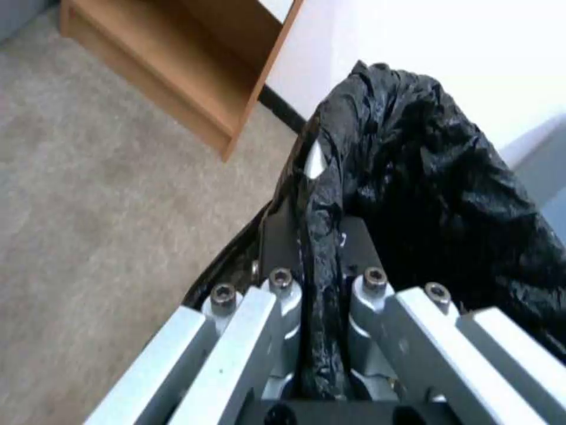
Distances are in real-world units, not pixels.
Q1. What distance separates the point at 118,77 from the point at 168,57?
A1. 11.2 cm.

Q2. What distance separates the point at 246,125 from the point at 17,273?
A2. 58.5 cm.

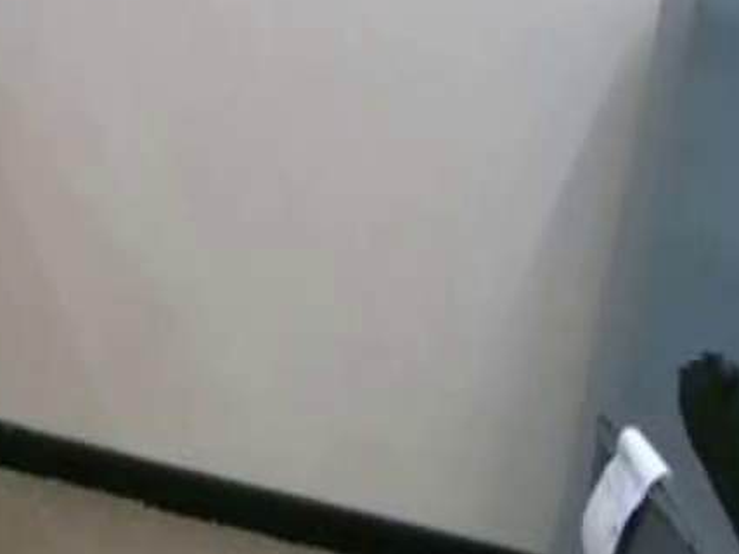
Q3. What distance separates the point at 485,501 from the point at 192,279?
A3. 41.8 cm.

Q4. What distance separates the point at 514,354 from the point at 507,489?
A4. 13.0 cm.

